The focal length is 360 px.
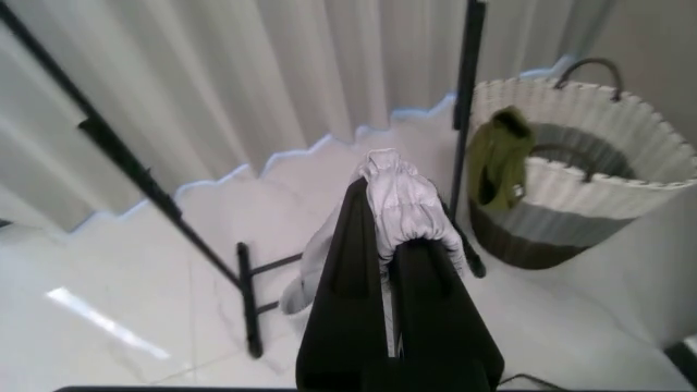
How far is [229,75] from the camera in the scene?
121.6cm

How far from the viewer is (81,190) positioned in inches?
52.99

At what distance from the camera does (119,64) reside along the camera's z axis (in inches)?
42.72

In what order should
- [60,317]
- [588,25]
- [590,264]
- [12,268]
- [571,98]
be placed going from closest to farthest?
[571,98] → [590,264] → [60,317] → [12,268] → [588,25]

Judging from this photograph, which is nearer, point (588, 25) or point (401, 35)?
point (401, 35)

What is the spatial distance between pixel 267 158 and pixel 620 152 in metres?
1.21

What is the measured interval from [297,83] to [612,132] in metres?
1.00

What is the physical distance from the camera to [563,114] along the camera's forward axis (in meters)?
0.98

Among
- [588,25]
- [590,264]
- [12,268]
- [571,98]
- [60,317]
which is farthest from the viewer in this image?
[588,25]

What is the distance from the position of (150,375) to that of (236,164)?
2.674 ft

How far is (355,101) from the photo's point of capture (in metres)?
1.43

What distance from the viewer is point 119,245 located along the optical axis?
1357 mm

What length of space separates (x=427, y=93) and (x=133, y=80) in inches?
43.61

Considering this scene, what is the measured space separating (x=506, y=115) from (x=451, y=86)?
888 mm

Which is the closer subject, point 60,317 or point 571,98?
point 571,98

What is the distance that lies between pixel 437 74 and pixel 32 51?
1.31 m

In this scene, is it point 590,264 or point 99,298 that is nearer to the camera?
point 590,264

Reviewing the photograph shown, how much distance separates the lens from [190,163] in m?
1.42

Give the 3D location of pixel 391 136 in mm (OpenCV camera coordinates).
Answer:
(191, -267, 1529)

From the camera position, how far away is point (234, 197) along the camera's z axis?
143.6 centimetres

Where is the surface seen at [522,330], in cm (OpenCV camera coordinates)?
(49.1, 37.1, 98.6)

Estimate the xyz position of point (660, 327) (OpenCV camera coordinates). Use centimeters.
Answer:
(84.4, 34.8, 94.5)

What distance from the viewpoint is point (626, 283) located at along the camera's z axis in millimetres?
1025
